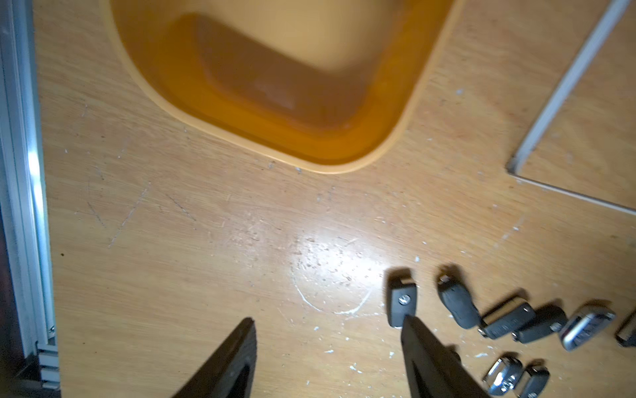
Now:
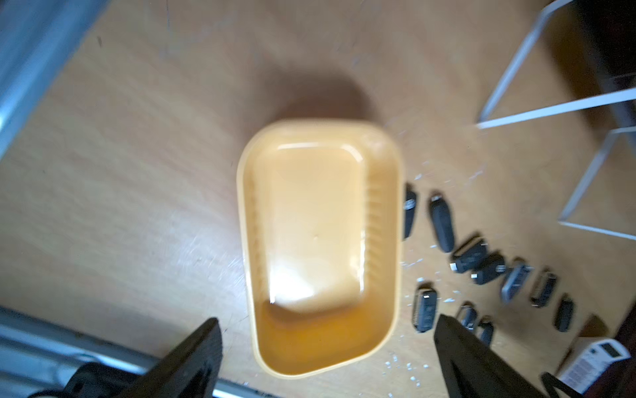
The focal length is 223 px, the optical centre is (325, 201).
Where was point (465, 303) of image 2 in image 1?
[504, 355]
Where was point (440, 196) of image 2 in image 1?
[452, 273]
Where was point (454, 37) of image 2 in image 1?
[447, 70]
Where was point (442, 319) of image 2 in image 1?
on the gripper
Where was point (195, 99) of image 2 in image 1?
[149, 267]
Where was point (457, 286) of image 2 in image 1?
[491, 343]
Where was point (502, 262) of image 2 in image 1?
[561, 316]
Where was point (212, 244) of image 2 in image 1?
hidden
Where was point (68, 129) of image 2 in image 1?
[75, 317]
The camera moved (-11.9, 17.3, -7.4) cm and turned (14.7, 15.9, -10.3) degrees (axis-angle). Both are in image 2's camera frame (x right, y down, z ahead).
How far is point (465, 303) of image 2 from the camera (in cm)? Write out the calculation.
Same point in image 1: (504, 355)
Lens distortion: small, but non-square pixels can throw off triangulation
Depth ≈ 39.8 cm
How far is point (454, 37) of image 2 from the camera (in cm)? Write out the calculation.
Same point in image 1: (447, 70)
Lens distortion: small, but non-square pixels can throw off triangulation
Depth ≈ 30.2 cm
